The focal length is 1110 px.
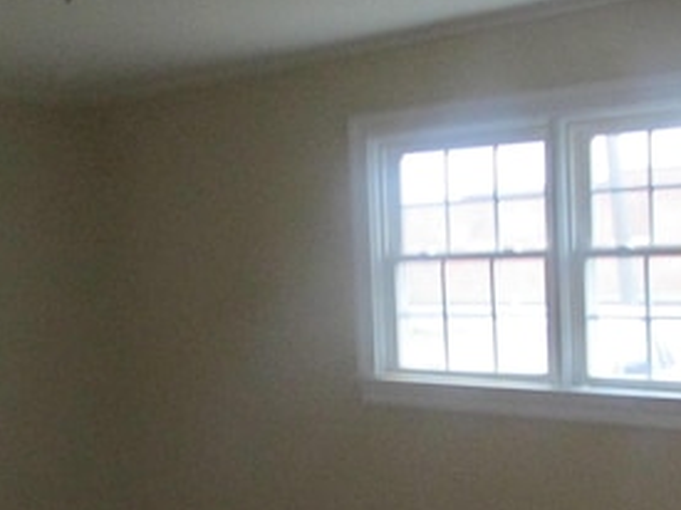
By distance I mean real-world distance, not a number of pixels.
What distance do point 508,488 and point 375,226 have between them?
117 cm

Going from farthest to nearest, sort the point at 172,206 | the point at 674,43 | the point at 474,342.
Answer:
the point at 172,206, the point at 474,342, the point at 674,43

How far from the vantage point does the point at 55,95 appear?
17.8 feet

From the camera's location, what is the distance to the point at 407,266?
450 centimetres

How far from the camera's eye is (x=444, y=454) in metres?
4.29

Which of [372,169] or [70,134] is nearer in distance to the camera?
[372,169]

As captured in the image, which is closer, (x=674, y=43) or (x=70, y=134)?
(x=674, y=43)

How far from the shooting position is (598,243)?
3.86 m

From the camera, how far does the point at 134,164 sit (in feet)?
18.0

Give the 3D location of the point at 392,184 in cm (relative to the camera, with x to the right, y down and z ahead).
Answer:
(21, -28, 451)

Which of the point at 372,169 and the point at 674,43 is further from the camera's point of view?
the point at 372,169

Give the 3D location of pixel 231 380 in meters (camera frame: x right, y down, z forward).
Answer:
(-0.51, 0.58, 5.10)

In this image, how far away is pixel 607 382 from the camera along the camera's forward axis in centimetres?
385

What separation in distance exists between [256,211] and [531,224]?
139 cm

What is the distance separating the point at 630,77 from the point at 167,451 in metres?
2.94

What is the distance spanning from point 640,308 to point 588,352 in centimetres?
25

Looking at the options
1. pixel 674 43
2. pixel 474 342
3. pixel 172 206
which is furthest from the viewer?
pixel 172 206

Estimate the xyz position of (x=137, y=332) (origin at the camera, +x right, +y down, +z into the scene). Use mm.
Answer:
(-1023, 394, 5552)

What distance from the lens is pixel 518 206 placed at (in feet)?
13.5

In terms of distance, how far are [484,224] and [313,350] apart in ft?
3.32

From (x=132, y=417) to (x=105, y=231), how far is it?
3.13 feet

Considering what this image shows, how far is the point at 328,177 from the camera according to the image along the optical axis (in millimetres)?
4663

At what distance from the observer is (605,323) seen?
387 centimetres
